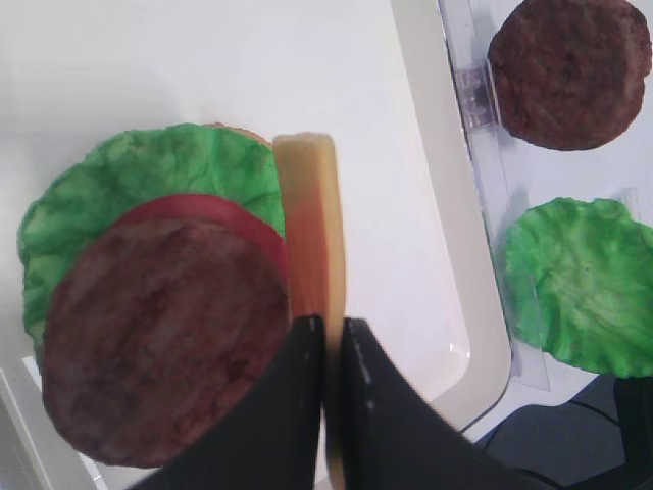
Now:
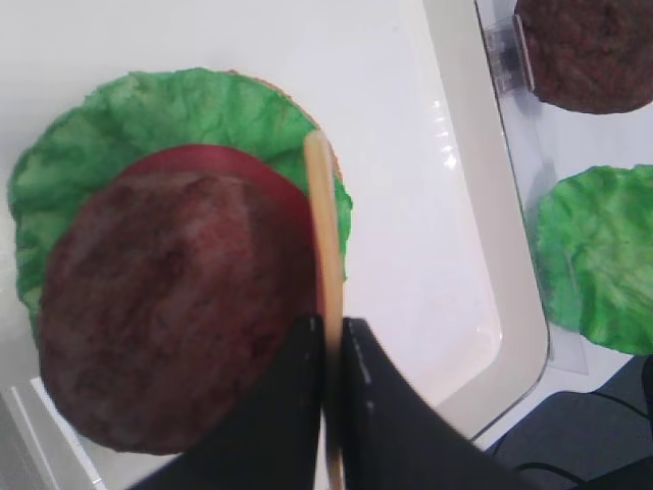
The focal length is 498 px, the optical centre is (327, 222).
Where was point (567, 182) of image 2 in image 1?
[535, 211]
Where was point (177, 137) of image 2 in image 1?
[165, 185]
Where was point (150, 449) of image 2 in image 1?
[135, 463]
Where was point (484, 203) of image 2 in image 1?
[454, 231]
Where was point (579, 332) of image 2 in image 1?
[544, 350]
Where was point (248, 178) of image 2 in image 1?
[226, 224]
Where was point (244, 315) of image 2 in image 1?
[221, 345]
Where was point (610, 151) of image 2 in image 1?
[582, 178]
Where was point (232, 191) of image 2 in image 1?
[211, 237]
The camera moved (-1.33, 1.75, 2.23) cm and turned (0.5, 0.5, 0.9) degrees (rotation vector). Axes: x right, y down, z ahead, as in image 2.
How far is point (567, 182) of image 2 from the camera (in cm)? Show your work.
In image 1: (535, 211)
Lens distortion: small
Without the rotation = (535, 211) rotated by (-0.5, -0.5, -0.9) degrees = (530, 212)
Shift in x = 530 - 567 = -37 px
Pixels from centre = 530 - 327 = 203 px
Depth = (focal length * move right - pixels from centre * move ahead) / shift = (498 * (-1.33) - 203 * 2.23) / (-37) = (-662.34 - 452.69) / (-37) = -1115.03 / (-37) = 30.1 cm
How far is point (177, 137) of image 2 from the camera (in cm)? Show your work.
In image 1: (165, 185)
Lens distortion: small
Without the rotation = (165, 185) rotated by (-0.5, -0.5, -0.9) degrees = (160, 192)
Shift in y = 192 - 137 = 55 px
Pixels from centre = 192 - 222 = -30 px
Depth = (focal length * move down - pixels from centre * move ahead) / shift = (498 * 1.75 - (-30) * 2.23) / 55 = (871.5 - (-66.9)) / 55 = 938.4 / 55 = 17.1 cm
